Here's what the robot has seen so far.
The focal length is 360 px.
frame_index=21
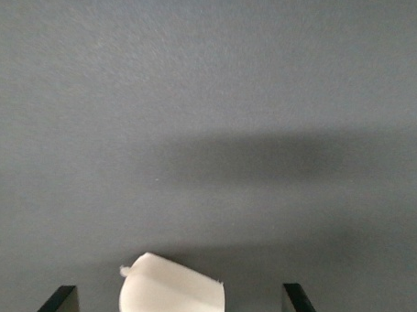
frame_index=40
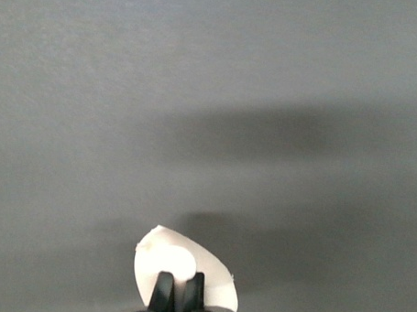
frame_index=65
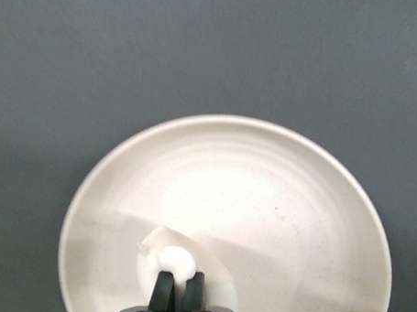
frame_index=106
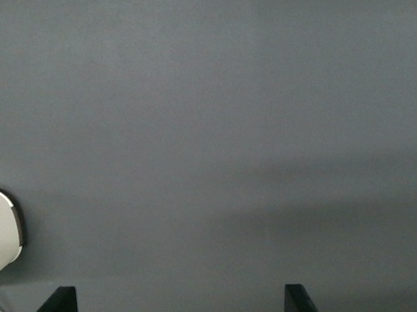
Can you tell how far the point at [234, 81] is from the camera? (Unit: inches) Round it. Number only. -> 21
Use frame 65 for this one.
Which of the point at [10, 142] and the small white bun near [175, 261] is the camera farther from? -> point at [10, 142]
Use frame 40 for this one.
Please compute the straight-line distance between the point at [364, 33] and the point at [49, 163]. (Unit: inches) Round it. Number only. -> 8
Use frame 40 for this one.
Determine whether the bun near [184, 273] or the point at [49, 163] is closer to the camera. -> bun near [184, 273]
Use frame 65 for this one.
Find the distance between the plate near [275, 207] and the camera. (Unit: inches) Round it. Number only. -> 9
